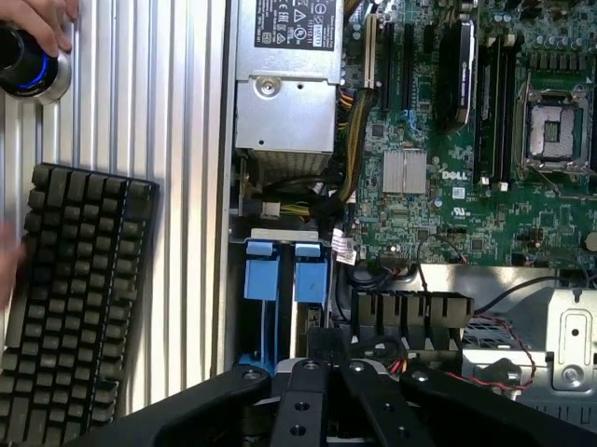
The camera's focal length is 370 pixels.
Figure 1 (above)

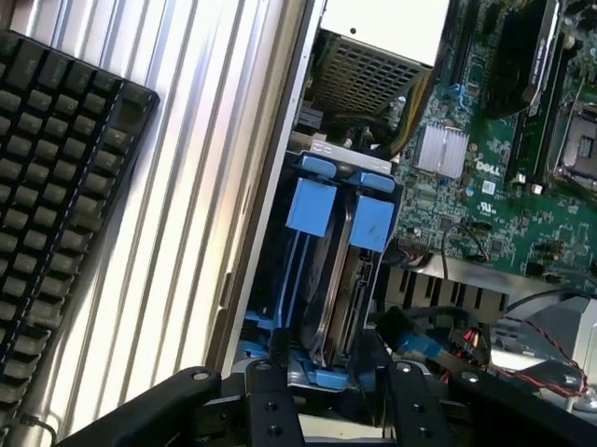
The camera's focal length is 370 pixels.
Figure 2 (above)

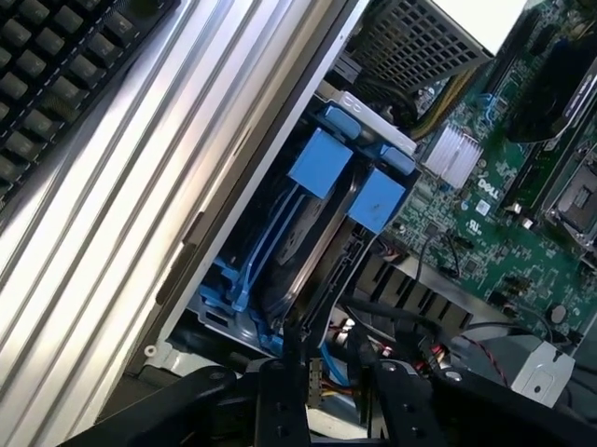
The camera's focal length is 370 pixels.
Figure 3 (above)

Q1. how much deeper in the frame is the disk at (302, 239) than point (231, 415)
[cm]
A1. Estimated 10.2 centimeters.

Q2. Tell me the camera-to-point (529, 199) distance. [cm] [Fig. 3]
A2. That's 32.9 centimeters.

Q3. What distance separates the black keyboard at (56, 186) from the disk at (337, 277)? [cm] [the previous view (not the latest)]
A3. Just about 23.1 centimeters.

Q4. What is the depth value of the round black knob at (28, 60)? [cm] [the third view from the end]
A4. Approximately 35.3 centimeters.

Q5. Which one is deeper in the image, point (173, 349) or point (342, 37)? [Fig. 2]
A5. It would be point (173, 349).

